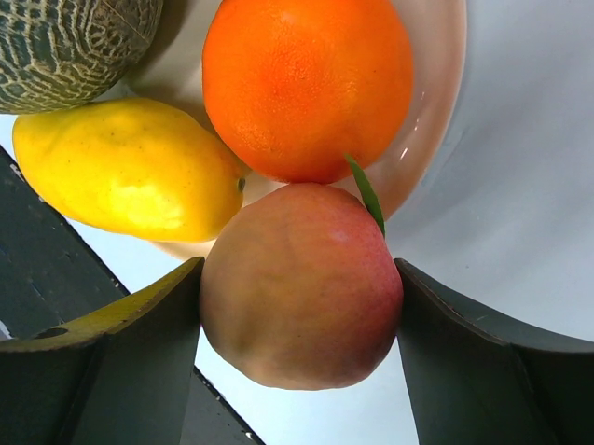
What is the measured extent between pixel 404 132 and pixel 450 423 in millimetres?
112

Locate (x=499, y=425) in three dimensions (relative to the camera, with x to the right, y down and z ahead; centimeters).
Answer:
(3.9, 3.9, 6.8)

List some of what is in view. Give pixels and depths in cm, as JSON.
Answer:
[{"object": "plate", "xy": [437, 110], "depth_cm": 14.9}, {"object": "peach-coloured fruit", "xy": [302, 297], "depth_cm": 10.3}, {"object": "orange", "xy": [307, 82], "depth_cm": 10.8}]

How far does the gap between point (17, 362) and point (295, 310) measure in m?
0.07

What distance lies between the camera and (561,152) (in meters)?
0.14

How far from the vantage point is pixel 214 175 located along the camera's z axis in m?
0.15

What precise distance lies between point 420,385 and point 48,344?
0.10 m

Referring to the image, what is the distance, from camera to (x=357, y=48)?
10.5 centimetres

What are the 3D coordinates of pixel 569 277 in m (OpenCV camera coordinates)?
(0.119, 0.024, 0.156)

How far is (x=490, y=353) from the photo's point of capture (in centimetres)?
6.8

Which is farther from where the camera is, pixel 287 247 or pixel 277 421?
pixel 277 421

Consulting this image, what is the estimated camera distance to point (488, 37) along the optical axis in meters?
0.14

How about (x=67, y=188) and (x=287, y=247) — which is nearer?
(x=287, y=247)

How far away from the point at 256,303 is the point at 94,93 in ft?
0.37

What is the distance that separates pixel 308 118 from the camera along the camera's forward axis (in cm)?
11.2

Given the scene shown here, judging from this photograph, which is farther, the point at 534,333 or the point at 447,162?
the point at 447,162

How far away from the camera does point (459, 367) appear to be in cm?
8.1

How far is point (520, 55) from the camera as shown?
0.465 feet
